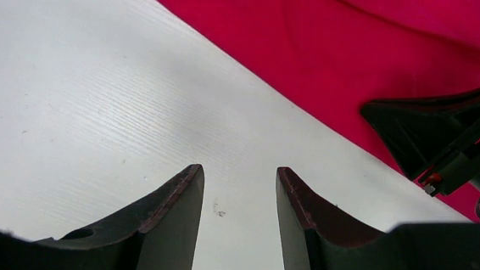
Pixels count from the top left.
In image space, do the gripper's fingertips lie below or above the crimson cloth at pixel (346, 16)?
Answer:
Below
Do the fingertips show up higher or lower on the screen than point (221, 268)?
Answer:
Higher
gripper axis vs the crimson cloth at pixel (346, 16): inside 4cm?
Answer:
Nope
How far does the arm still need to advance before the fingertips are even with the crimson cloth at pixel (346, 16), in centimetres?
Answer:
19.0
